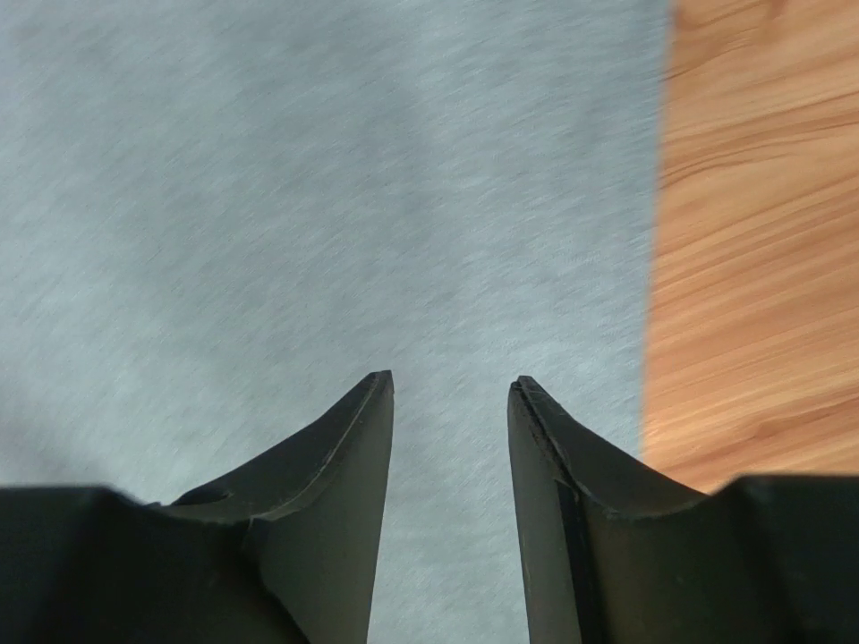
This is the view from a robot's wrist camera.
What advance is still needed to bring the fingertips level with the grey napkin at 260,202 in cm? Number only. Answer: 10.0
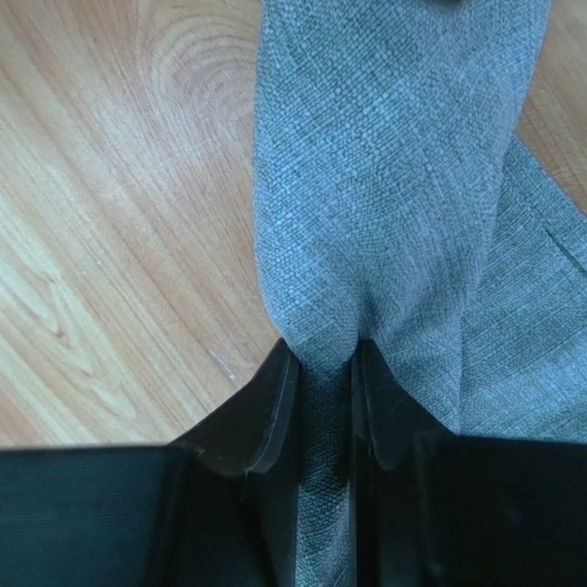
What advance is still needed to bring the fingertips level with the napkin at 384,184 in cm? Number only. Answer: 1.3
